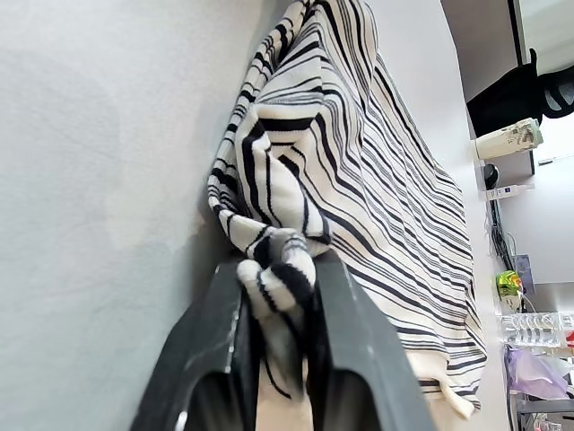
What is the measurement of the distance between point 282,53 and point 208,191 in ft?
0.243

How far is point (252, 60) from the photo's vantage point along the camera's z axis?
0.115m

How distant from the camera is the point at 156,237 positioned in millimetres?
78

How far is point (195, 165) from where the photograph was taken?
0.089m

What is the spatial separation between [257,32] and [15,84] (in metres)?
0.095

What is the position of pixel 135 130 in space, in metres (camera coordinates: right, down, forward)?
(-0.044, -0.029, 0.080)

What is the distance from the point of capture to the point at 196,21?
10.0cm

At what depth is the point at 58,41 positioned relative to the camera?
0.068 m

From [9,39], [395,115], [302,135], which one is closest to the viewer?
[9,39]

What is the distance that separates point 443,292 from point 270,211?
22.9cm

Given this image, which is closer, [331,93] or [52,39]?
[52,39]

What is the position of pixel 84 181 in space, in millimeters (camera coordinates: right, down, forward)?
(-50, -12, 68)

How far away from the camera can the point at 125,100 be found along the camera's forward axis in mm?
79

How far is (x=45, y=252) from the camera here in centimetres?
6.1

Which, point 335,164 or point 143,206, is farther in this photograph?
point 335,164

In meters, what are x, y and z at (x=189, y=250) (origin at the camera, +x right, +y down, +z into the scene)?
(-0.029, 0.006, 0.083)

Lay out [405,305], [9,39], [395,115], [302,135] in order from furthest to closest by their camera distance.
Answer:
[395,115] → [405,305] → [302,135] → [9,39]

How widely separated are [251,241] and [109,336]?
4.2 cm

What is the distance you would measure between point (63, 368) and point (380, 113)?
0.754ft

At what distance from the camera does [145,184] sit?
0.079 meters

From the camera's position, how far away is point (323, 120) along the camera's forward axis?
0.103m

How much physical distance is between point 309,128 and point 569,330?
76.9 centimetres

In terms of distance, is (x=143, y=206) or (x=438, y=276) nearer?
(x=143, y=206)
